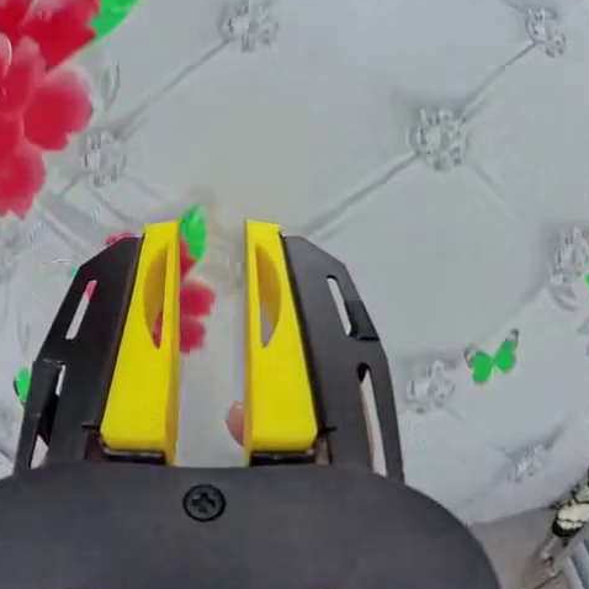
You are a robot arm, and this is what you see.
quick q: point (219,47) farther from cam than point (459,339)? Yes or no?
Answer: No
Can you tell how far point (259,100) is from the camera (cm)? Just the number.
Answer: 22.2
Say how far point (361,174) is from point (149,1). Use cm. Just the number.
Answer: 22.1
